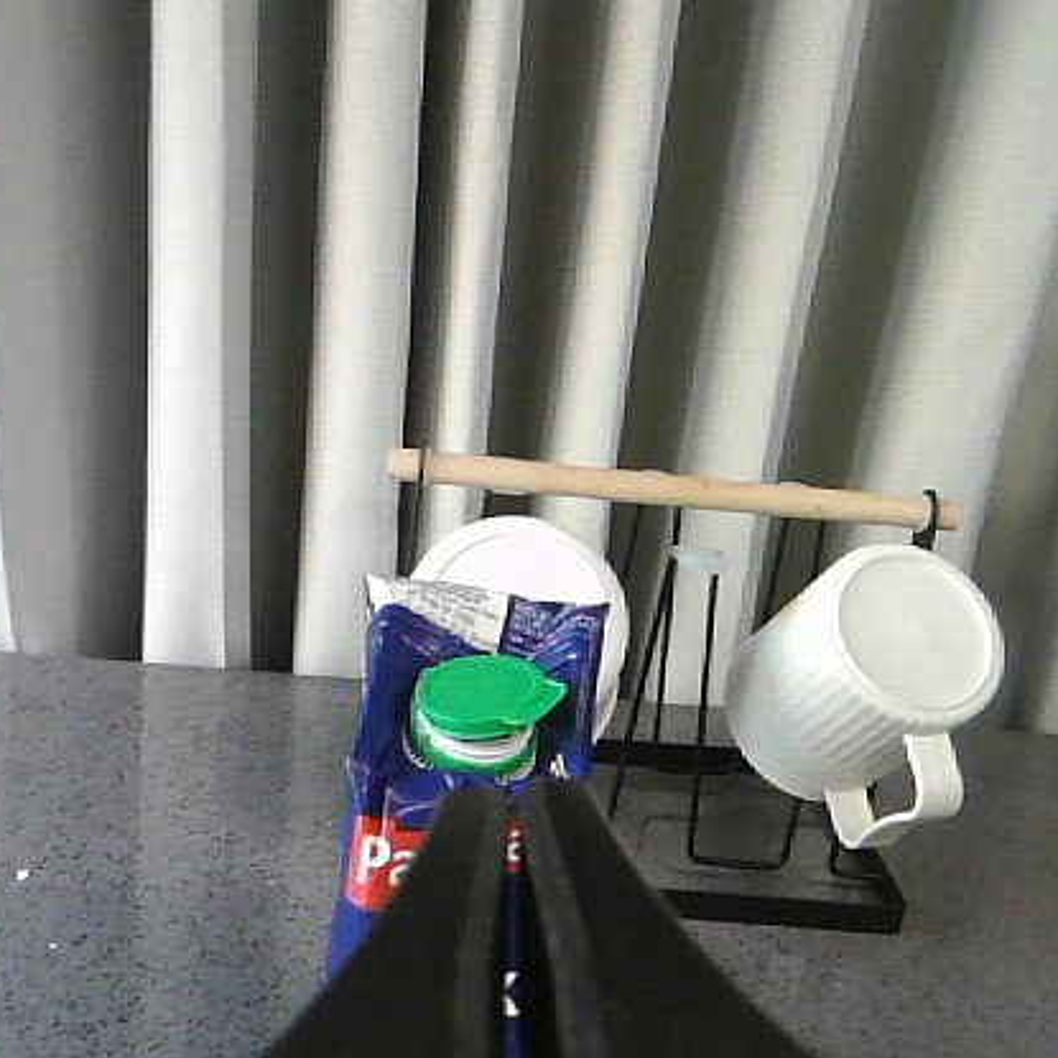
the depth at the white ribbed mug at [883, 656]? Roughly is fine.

about 47 cm

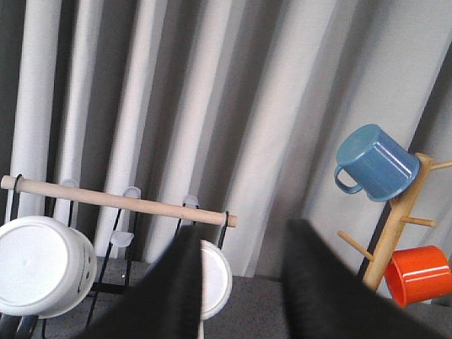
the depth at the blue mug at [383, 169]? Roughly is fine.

about 48 cm

